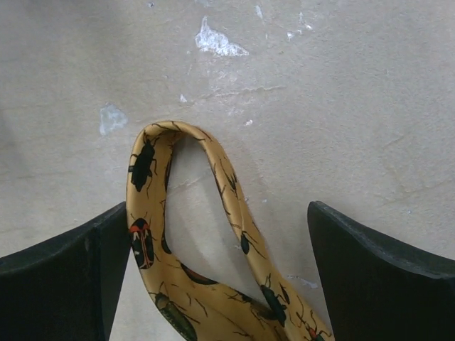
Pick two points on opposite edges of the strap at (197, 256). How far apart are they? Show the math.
Actual size ≈ 5.4 cm
Edges: (146, 287), (254, 224)
Size in the image = sqrt((254 - 146)^2 + (287 - 224)^2) = 125 px
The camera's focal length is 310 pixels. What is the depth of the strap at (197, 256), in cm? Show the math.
Distance from the camera = focal length * actual size / size in the image = 310 * 5.4 / 125 = 13.4 cm
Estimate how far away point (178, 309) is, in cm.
13.6
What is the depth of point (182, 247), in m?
0.17
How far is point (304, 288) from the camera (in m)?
0.16
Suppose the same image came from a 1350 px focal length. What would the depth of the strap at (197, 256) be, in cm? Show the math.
Distance from the camera = focal length * actual size / size in the image = 1350 * 5.4 / 125 = 58.3 cm
